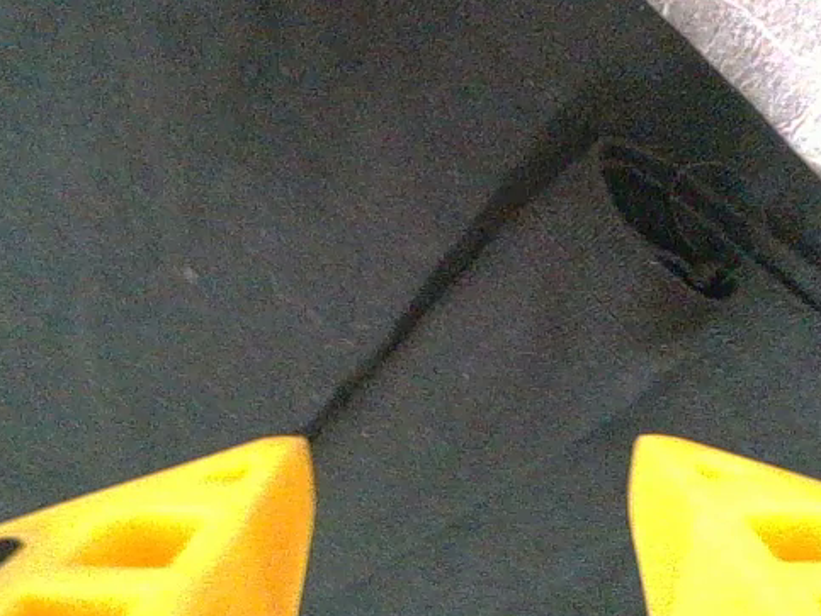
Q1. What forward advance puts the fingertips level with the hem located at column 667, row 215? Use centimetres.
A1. 3.8

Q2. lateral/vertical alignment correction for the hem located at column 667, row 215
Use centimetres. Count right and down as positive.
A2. (+3.5, -2.1)

